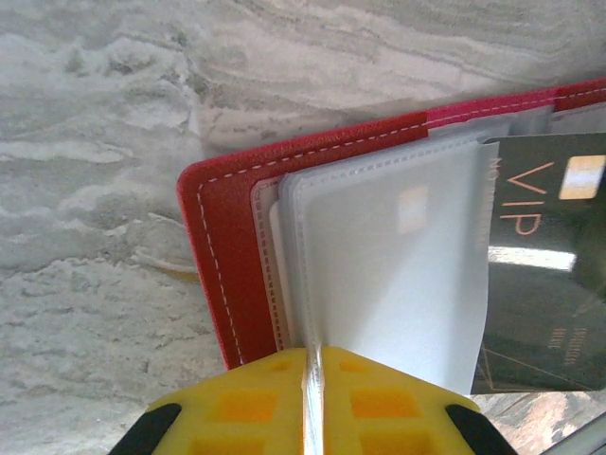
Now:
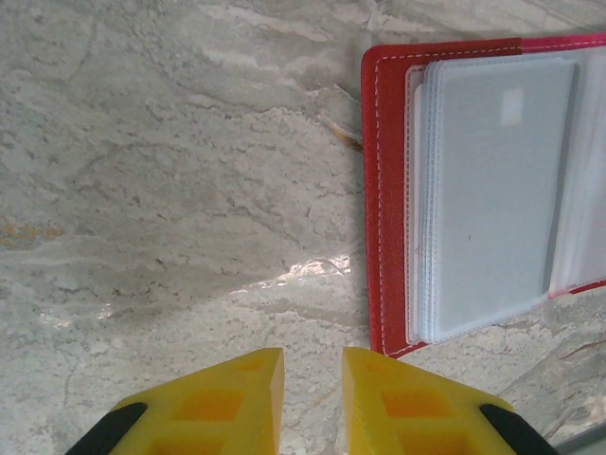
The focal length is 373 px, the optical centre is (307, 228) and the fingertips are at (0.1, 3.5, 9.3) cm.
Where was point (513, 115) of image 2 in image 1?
[416, 218]
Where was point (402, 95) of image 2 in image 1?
[251, 219]
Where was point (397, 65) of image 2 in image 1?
[236, 184]
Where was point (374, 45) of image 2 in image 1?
[194, 163]
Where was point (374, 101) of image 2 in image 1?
[206, 238]
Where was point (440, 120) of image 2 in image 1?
[304, 251]
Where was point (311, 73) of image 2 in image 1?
[106, 206]
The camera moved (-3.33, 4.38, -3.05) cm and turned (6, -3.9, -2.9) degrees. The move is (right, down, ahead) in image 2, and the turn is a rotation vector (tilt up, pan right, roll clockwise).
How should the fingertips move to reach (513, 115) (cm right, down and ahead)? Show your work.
Match in image 1: (416, 218)
Lens distortion: small
Corrected for the turn = (416, 218) rotated by (-6, 3.9, 2.9) degrees = (444, 264)
Shift in y = 264 - 115 = 149 px
Pixels from centre = 264 - 228 = 36 px
Depth = (focal length * move down - pixels from centre * move ahead) / shift = (373 * 4.38 - 36 * (-3.05)) / 149 = (1633.74 - (-109.8)) / 149 = 1743.54 / 149 = 11.7 cm
Right of the camera = (x - centre x) * depth / focal length = (513 - 307) * 11.7 / 373 = 6.5 cm
Down from the camera = (y - centre y) * depth / focal length = (115 - 228) * 11.7 / 373 = -3.5 cm
From the fingertips = (right, down, depth) - fingertips = (6.5, -3.5, 11.7) - (0.1, 3.5, 9.3) = (6.4, -7.0, 2.4) cm
Between the fingers? no
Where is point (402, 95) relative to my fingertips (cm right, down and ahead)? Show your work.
Match in image 1: (251, 219)
Lens distortion: small
Corrected for the turn = (251, 219) rotated by (-6, 3.9, 2.9) degrees = (276, 256)
Shift in y = 256 - 95 = 161 px
Pixels from centre = 256 - 228 = 28 px
Depth = (focal length * move down - pixels from centre * move ahead) / shift = (373 * 4.38 - 28 * (-3.05)) / 161 = (1633.74 - (-85.4)) / 161 = 1719.14 / 161 = 10.7 cm
Right of the camera = (x - centre x) * depth / focal length = (402 - 307) * 10.7 / 373 = 2.7 cm
Down from the camera = (y - centre y) * depth / focal length = (95 - 228) * 10.7 / 373 = -3.8 cm
From the fingertips = (right, down, depth) - fingertips = (2.7, -3.8, 10.7) - (0.1, 3.5, 9.3) = (2.6, -7.3, 1.4) cm
Between the fingers? no
